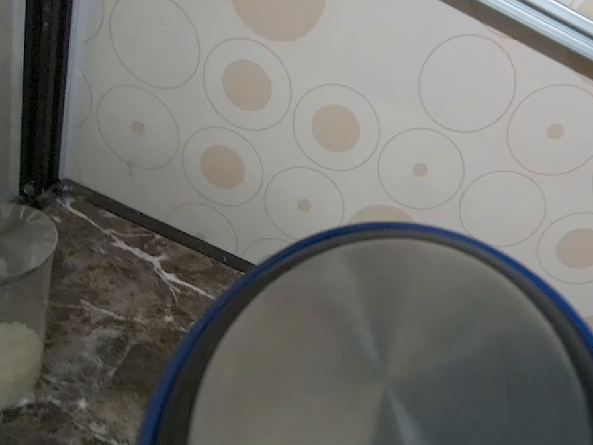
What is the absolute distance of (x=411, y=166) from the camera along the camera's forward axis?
0.52m

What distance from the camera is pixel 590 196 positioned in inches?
18.34

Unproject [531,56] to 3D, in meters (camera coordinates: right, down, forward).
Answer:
(0.242, -0.159, 0.406)

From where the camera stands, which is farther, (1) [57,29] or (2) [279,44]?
(1) [57,29]

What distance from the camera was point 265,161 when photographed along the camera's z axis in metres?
0.57

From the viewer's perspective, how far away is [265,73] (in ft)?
1.67

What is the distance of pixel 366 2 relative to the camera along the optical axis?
43.1 centimetres

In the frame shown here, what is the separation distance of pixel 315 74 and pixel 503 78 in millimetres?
208

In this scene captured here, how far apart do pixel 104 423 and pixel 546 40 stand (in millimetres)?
527

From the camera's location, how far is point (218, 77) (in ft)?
1.73

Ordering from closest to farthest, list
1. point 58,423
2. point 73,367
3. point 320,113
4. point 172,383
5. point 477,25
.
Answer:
point 172,383
point 477,25
point 58,423
point 73,367
point 320,113

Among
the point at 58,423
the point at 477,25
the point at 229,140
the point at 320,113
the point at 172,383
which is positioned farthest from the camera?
the point at 229,140

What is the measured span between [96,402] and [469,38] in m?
0.47

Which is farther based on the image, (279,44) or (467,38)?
(279,44)

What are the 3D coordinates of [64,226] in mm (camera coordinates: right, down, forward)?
(-258, -2, 581)

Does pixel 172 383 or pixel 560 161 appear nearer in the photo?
pixel 172 383

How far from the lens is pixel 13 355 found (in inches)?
16.38

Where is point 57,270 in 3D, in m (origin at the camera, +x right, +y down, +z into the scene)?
(-0.243, 0.041, 0.542)

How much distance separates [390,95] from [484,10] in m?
0.13

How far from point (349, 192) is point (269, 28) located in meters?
0.21

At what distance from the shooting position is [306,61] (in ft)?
1.59

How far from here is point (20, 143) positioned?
608mm

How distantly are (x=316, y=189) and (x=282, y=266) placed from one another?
1.600 feet
